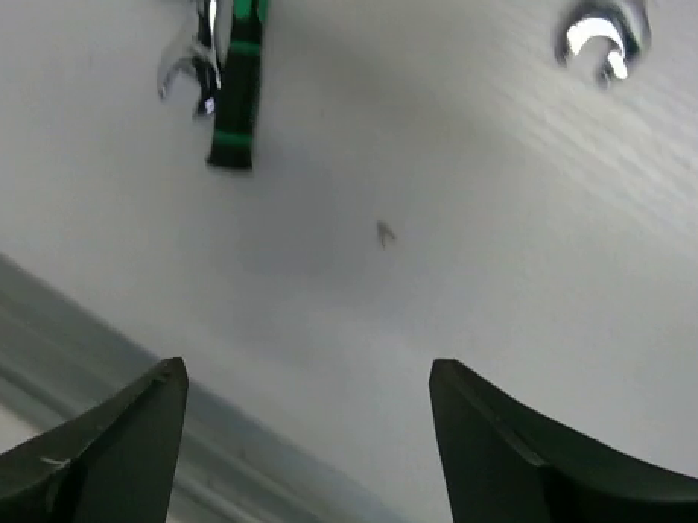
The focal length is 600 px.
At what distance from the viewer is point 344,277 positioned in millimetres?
259

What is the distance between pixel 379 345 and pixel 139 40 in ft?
0.54

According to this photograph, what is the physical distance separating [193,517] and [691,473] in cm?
24.0

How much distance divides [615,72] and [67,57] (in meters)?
0.22

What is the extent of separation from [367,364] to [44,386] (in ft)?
0.59

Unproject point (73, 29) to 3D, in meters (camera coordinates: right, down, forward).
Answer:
(-0.117, -0.099, 0.249)

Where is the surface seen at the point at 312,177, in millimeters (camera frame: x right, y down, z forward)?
(-15, -35, 249)

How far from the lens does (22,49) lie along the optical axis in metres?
0.26

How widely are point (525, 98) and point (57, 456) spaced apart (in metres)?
0.20

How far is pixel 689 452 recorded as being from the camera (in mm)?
252

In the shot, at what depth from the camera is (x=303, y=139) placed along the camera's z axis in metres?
0.24

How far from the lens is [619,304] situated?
24.0 centimetres

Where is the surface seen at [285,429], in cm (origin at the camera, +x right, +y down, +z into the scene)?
(-3.1, 8.2, 28.8)

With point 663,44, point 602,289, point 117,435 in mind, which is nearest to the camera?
point 117,435

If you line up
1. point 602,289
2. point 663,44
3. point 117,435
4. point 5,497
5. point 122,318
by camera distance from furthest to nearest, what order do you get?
point 122,318
point 602,289
point 663,44
point 117,435
point 5,497

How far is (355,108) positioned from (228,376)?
0.455 feet

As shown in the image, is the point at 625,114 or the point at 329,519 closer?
the point at 625,114

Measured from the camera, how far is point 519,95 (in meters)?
0.23

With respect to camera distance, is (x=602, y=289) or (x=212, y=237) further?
(x=212, y=237)

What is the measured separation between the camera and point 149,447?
0.11m

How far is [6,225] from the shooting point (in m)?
0.28

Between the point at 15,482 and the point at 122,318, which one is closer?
the point at 15,482

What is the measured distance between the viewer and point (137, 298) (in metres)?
0.28
